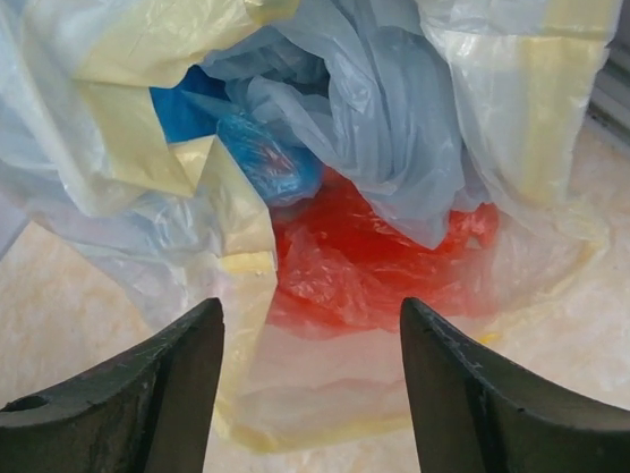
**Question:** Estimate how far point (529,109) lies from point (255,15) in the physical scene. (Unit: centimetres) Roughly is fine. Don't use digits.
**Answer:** ten centimetres

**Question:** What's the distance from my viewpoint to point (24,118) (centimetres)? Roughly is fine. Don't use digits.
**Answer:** fifteen centimetres

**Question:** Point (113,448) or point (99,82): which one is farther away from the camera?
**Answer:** point (99,82)

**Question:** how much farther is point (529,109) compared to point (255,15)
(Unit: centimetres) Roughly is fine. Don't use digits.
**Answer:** four centimetres

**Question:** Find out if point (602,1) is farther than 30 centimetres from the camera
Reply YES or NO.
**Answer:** NO

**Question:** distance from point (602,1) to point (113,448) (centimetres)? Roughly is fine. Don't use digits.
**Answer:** seventeen centimetres

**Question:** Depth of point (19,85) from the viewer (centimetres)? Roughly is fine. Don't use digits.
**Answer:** fourteen centimetres

